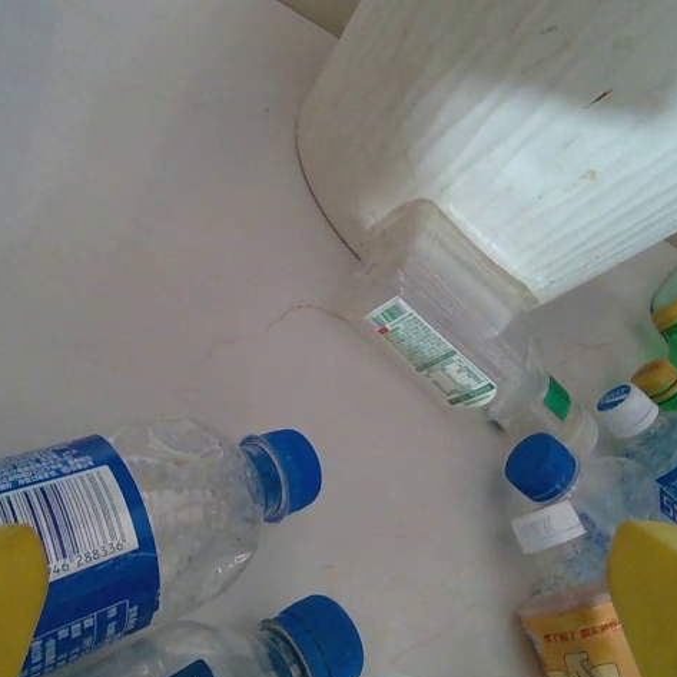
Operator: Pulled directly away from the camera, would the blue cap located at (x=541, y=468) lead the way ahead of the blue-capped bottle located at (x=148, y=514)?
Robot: yes
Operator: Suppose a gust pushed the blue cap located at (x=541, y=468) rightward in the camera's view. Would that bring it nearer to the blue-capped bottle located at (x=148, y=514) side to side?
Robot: no
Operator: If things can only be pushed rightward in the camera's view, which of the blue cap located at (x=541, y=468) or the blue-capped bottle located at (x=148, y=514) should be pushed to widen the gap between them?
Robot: the blue cap
